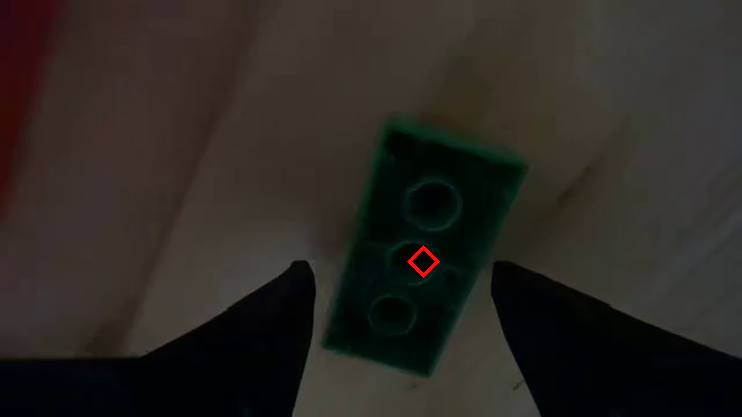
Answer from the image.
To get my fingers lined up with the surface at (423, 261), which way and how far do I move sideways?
5 mm to the right

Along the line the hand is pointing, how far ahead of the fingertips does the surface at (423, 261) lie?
8 mm

